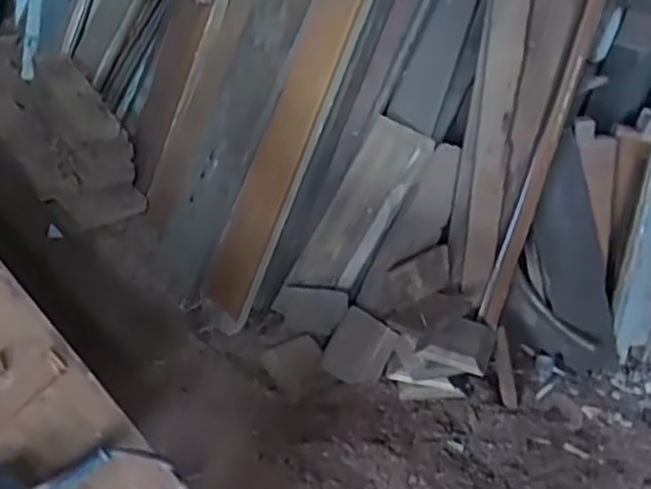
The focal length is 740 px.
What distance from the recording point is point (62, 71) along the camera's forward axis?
1881 millimetres

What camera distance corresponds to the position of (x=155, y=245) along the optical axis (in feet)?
5.43

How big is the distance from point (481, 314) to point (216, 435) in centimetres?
64.1

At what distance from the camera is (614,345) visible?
1766 millimetres

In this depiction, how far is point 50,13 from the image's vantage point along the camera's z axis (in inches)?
88.83

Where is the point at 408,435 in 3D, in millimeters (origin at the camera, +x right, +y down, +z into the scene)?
(170, 392, 1529)

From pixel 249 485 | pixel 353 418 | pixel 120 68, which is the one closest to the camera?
pixel 249 485

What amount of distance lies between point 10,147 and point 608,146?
1.46m

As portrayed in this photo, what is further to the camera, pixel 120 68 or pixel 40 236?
pixel 120 68

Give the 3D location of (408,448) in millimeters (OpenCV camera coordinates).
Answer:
(168, 412, 1509)

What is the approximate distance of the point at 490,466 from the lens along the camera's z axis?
1523mm

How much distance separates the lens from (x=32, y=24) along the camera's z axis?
7.608ft

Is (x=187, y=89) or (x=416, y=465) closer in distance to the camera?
(x=416, y=465)

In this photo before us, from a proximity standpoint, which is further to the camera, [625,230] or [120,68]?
[120,68]

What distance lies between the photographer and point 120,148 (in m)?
1.77

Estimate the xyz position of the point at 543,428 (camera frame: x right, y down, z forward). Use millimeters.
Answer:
(467, 395, 1612)

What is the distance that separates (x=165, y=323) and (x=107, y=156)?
1.487ft

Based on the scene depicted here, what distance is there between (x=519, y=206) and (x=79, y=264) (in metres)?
1.00

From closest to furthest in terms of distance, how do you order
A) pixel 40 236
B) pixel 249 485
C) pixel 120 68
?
pixel 249 485 < pixel 40 236 < pixel 120 68

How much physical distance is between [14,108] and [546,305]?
1499 millimetres

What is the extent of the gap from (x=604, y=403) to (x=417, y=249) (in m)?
0.55

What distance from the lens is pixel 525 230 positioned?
171.7 centimetres

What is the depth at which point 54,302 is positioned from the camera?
1.59 metres
